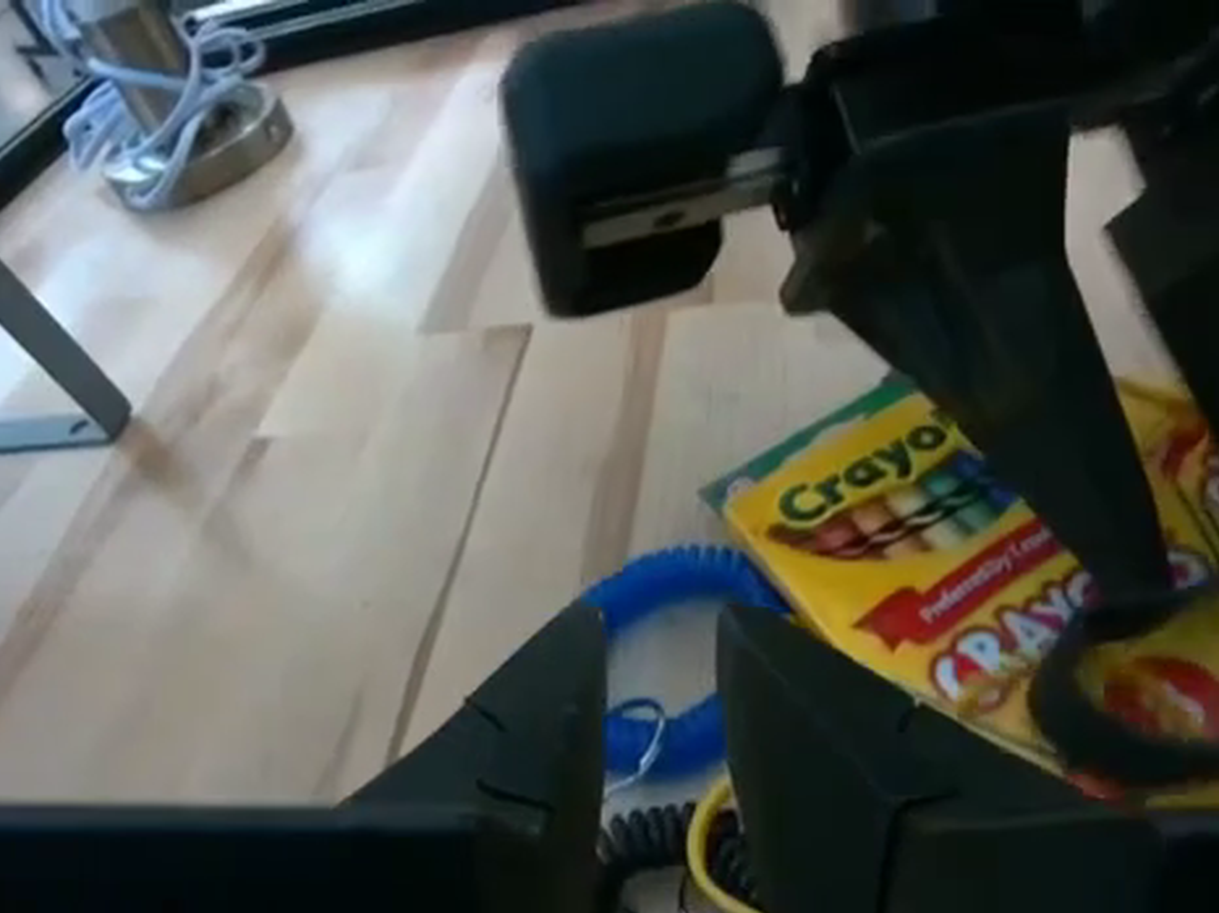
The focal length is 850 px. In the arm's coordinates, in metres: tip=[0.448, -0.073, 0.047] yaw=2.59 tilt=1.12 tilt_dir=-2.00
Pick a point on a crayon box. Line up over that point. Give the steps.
Crayon box: at (922, 571)
Going straight down, the gripper lands at: (718, 793)
Offset right in the image: about 0.042 m
Offset up in the image: about 0.032 m
Image right, in the arm's axes = (cos(yaw), sin(yaw)) = (cos(2.59), sin(2.59)) = (-0.852, 0.524)
Image up, in the arm's axes = (-sin(yaw), cos(yaw)) = (-0.524, -0.852)
Move = offset right * image right + offset up * image up = 0.042 * (-0.852, 0.524) + 0.032 * (-0.524, -0.852) = (-0.053, -0.005) m
Target = tip + move = (0.448, -0.073) + (-0.053, -0.005) = (0.395, -0.078) m
Length of the move = sqrt((-0.053)^2 + (-0.005)^2) = 0.053 m
Lined up before moving (within 0.02 m)? 0.053 >= 0.02, so no
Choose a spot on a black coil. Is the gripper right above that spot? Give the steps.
Black coil: at (642, 835)
Going straight down, the gripper lands at: (718, 793)
Offset right in the image: about -0.013 m
Offset up in the image: about -0.007 m
Image right, in the arm's axes = (cos(yaw), sin(yaw)) = (cos(2.59), sin(2.59)) = (-0.852, 0.524)
Image up, in the arm's axes = (-sin(yaw), cos(yaw)) = (-0.524, -0.852)
Move = offset right * image right + offset up * image up = -0.013 * (-0.852, 0.524) + (-0.007) * (-0.524, -0.852) = (0.015, -0.001) m
Target = tip + move = (0.448, -0.073) + (0.015, -0.001) = (0.463, -0.074) m
Length of the move = sqrt(0.015^2 + (-0.001)^2) = 0.015 m
Lined up (within 0.02 m)? 0.015 < 0.02, so yes
